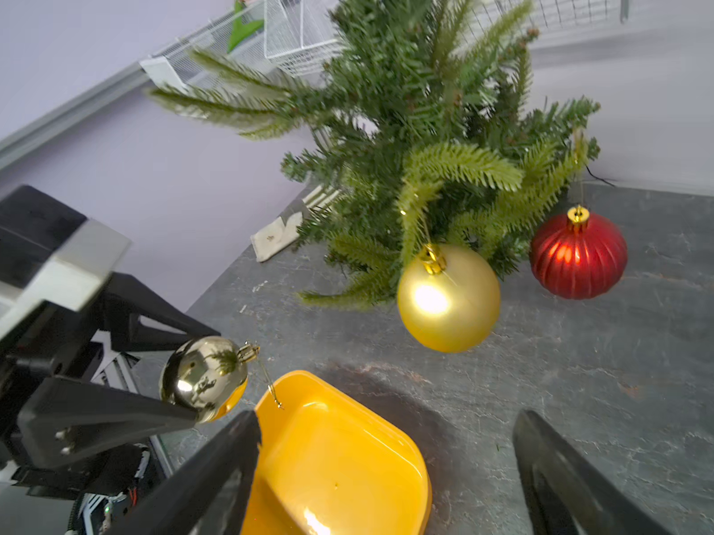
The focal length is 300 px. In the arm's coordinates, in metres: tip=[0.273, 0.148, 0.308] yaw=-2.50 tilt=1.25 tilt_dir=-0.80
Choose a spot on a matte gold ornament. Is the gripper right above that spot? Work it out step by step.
Matte gold ornament: pixel (448, 294)
Going straight down, the gripper lands at: (488, 526)
Error right in the image: about 0.025 m (measured parallel to the ground, though from here the point appears left of the landing spot)
Error up in the image: about 0.057 m
Image right, in the arm's axes = (cos(yaw), sin(yaw)) = (cos(-2.50), sin(-2.50)) = (-0.801, -0.598)
Image up, in the arm's axes = (-sin(yaw), cos(yaw)) = (0.598, -0.801)
Move = error right * image right + error up * image up = 0.025 * (-0.801, -0.598) + 0.057 * (0.598, -0.801) = (0.014, -0.061) m
Goal = tip + move = (0.273, 0.148) + (0.014, -0.061) = (0.287, 0.087) m
Distance to move = sqrt(0.014^2 + (-0.061)^2) = 0.063 m
Lined up (within 0.02 m)? 0.063 >= 0.02, so no
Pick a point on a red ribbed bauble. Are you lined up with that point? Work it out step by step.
Red ribbed bauble: pixel (579, 249)
Going straight down, the gripper lands at: (488, 526)
Error right in the image: about 0.103 m
Error up in the image: about 0.104 m
Image right, in the arm's axes = (cos(yaw), sin(yaw)) = (cos(-2.50), sin(-2.50)) = (-0.801, -0.598)
Image up, in the arm's axes = (-sin(yaw), cos(yaw)) = (0.598, -0.801)
Move = error right * image right + error up * image up = 0.103 * (-0.801, -0.598) + 0.104 * (0.598, -0.801) = (-0.020, -0.145) m
Goal = tip + move = (0.273, 0.148) + (-0.020, -0.145) = (0.253, 0.003) m
Distance to move = sqrt((-0.020)^2 + (-0.145)^2) = 0.146 m
Lined up (within 0.02 m)? 0.146 >= 0.02, so no
